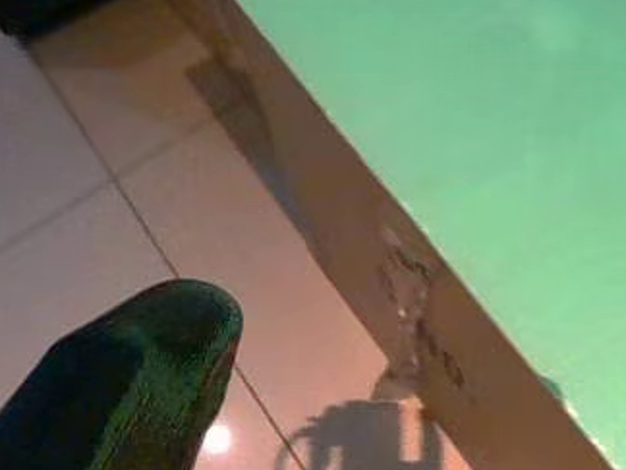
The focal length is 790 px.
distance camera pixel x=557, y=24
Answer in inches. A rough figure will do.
Its depth is about 11 inches.
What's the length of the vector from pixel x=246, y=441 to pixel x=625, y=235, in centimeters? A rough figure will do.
Just about 59 centimeters.
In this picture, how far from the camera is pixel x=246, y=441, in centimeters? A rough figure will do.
78 centimeters, roughly.
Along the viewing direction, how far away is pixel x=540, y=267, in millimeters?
Depth: 244 millimeters.
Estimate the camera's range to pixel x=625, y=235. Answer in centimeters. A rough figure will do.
Depth: 24 centimeters.
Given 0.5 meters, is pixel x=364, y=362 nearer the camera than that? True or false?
false
